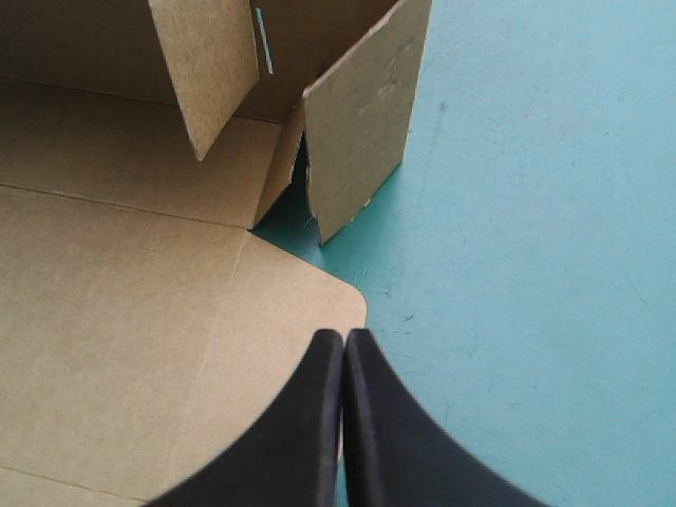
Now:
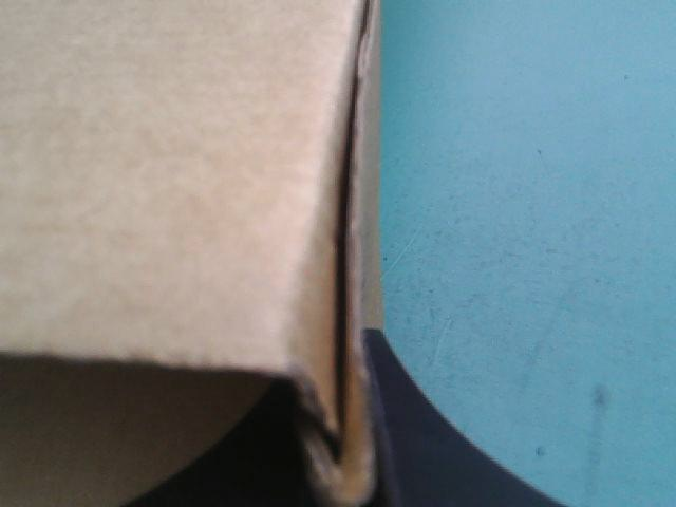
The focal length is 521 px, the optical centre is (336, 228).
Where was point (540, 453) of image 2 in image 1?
[410, 132]
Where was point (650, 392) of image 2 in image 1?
[468, 103]
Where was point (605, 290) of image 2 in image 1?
[451, 57]
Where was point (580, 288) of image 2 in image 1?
[438, 57]
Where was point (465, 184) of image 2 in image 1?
out of view
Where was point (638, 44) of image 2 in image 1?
out of view
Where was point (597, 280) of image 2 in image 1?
[447, 52]
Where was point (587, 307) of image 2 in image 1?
[441, 66]
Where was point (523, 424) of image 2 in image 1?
hidden
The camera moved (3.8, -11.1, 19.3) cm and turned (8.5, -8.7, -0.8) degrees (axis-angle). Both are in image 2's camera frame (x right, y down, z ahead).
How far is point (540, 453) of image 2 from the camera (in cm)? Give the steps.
In image 1: (410, 132)
Lens distortion: small
Corrected for the turn = (410, 132) rotated by (-8.5, 8.7, 0.8) degrees = (492, 210)
Parallax in y = 210 - 453 = -243 px
Pixels from centre = 210 - 228 = -18 px
Depth = (focal length · move down - pixels from centre · move ahead) / parallax = (521 · (-11.1) - (-18) · 19.3) / (-243) = (-5783.1 - (-347.4)) / (-243) = -5435.7 / (-243) = 22.4 cm
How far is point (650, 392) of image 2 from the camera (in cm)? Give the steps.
In image 1: (468, 103)
Lens distortion: small
Corrected for the turn = (468, 103) rotated by (-8.5, 8.7, 0.8) degrees = (553, 181)
Parallax in y = 181 - 392 = -211 px
Pixels from centre = 181 - 228 = -47 px
Depth = (focal length · move down - pixels from centre · move ahead) / parallax = (521 · (-11.1) - (-47) · 19.3) / (-211) = (-5783.1 - (-907.1)) / (-211) = -4876 / (-211) = 23.1 cm
